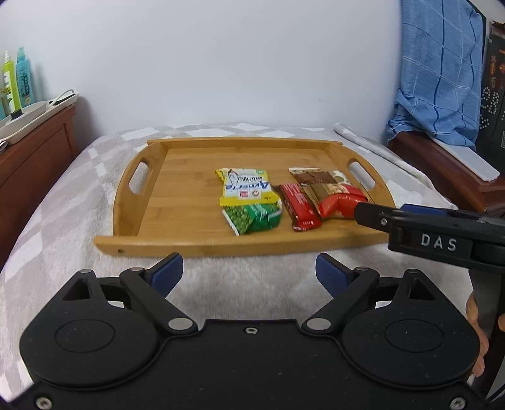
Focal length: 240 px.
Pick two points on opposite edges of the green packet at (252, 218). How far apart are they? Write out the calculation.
Real span ≈ 5.8 cm
Endpoints: (228, 221), (280, 215)
Apparent span = √((280 - 228)² + (221 - 215)²) = 52 px
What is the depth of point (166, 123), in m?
0.604
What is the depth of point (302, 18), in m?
0.466
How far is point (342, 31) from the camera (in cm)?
48.9
